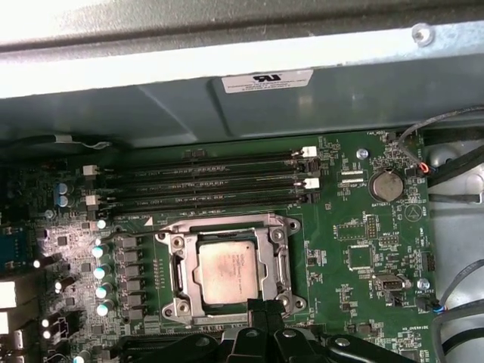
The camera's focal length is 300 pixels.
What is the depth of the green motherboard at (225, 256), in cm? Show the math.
Actual size ~ 26.7 cm
Opposite edges: (60, 265), (431, 245)
Apparent size = sqrt((431 - 60)**2 + (265 - 245)**2) = 372 px
Distance from the camera = focal length * actual size / apparent size = 300 * 26.7 / 372 = 21.5 cm
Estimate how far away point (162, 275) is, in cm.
21.5
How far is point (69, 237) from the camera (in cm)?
21.7
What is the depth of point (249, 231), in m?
0.210
